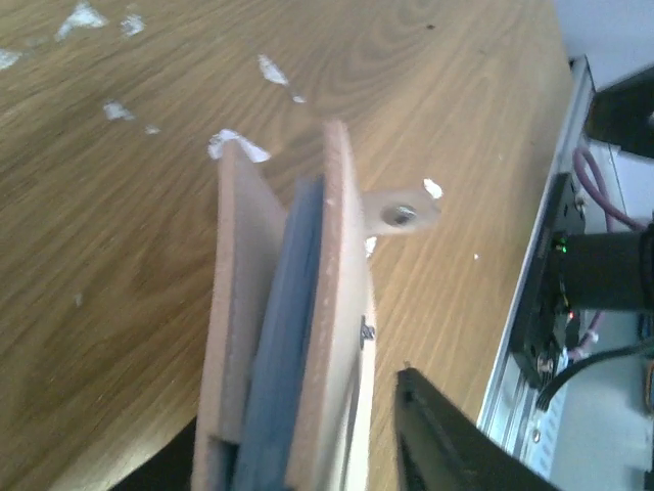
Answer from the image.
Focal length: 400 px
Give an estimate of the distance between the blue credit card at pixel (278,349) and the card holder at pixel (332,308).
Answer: 1.2 cm
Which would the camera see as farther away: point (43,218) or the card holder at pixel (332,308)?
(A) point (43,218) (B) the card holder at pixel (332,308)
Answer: A
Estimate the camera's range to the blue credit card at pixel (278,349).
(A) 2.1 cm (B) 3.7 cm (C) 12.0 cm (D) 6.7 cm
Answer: D
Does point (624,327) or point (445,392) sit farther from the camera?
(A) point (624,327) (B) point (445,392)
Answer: A
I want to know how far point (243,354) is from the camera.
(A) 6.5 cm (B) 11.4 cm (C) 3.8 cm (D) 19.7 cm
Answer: A
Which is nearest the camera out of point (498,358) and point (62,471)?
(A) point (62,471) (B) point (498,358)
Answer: A
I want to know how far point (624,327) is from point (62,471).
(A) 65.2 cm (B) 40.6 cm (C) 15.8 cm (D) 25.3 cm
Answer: A
